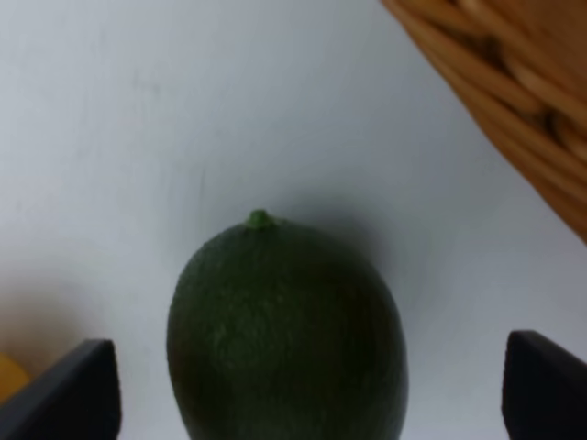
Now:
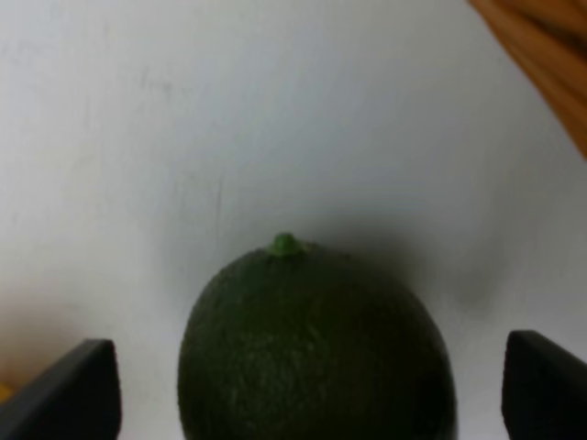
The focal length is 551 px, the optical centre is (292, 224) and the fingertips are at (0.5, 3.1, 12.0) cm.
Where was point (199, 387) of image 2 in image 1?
[186, 338]
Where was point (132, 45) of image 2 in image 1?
[123, 46]
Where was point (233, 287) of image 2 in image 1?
[214, 254]
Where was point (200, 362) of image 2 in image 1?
[186, 317]
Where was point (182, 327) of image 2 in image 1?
[171, 294]
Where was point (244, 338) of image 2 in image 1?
[224, 294]
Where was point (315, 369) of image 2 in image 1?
[283, 316]
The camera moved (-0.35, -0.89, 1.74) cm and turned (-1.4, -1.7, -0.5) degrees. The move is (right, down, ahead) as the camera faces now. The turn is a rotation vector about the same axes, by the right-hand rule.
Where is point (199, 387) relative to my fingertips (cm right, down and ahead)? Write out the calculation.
Match in image 1: (186, 338)
Lens distortion: small
Corrected for the turn = (186, 338) rotated by (1.4, 1.7, 0.5) degrees = (202, 323)
Disparity in y = 323 - 387 = -64 px
Pixels from centre = 323 - 224 = 99 px
Depth = (focal length * move down - pixels from centre * move ahead) / disparity = (551 * (-0.89) - 99 * 1.74) / (-64) = (-490.39 - 172.26) / (-64) = -662.65 / (-64) = 10.4 cm
Right of the camera = (x - centre x) * depth / focal length = (199 - 292) * 10.4 / 551 = -1.8 cm
Down from the camera = (y - centre y) * depth / focal length = (387 - 224) * 10.4 / 551 = 3.1 cm
Offset = (right, down, depth) - fingertips = (-1.8, 3.1, 10.4) - (0.5, 3.1, 12.0) = (-2.3, 0.0, -1.6) cm
If I closed now, would that point be between the fingertips? maybe
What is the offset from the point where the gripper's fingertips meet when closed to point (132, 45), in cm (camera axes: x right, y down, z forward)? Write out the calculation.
Match in image 1: (123, 46)
Lens distortion: small, but the parallax is too slight for a reliable depth
Estimated depth: about 12.4 cm
Right of the camera = (x - centre x) * depth / focal length = (132 - 292) * 12.4 / 551 = -3.6 cm
Down from the camera = (y - centre y) * depth / focal length = (45 - 224) * 12.4 / 551 = -4.0 cm
Offset = (right, down, depth) - fingertips = (-3.6, -4.0, 12.4) - (0.5, 3.1, 12.0) = (-4.1, -7.1, 0.4) cm
If I closed now, would that point be between the fingertips? no
